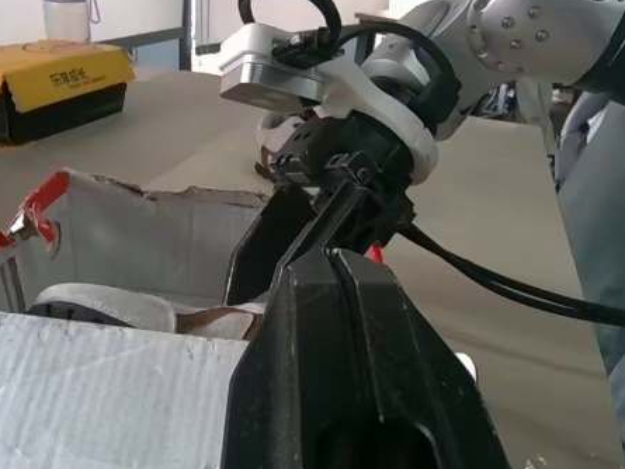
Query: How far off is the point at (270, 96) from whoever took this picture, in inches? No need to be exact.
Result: 9 in
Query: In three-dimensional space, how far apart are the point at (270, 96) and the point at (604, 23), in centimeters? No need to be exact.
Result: 15 cm
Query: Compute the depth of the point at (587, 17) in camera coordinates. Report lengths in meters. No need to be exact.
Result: 0.25 m
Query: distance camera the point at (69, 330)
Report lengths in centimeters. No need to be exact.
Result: 11 cm
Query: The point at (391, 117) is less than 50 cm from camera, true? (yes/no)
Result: Yes
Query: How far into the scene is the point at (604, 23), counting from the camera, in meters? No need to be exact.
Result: 0.25 m
